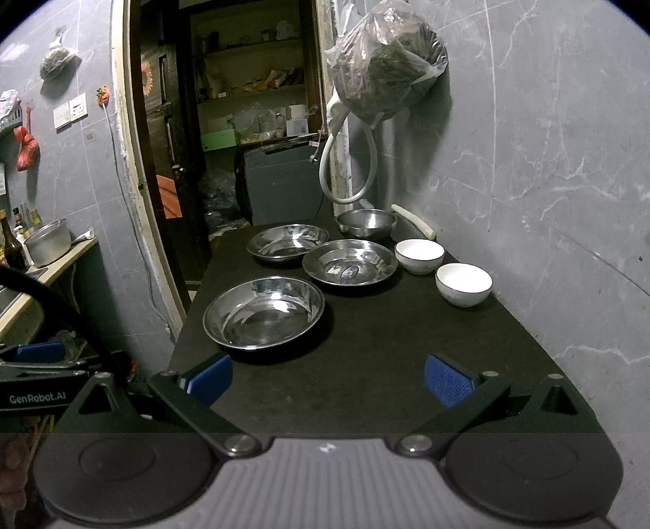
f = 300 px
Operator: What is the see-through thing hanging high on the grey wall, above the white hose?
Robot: It is a clear plastic bag stuffed with something dark.
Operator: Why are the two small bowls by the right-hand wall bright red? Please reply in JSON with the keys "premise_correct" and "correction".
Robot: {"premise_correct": false, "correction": "The two small bowls by the right-hand wall are white, not red."}
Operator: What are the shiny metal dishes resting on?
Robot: A dark, black tabletop
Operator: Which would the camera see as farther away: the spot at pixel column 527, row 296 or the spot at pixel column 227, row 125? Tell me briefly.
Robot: The spot at pixel column 227, row 125.
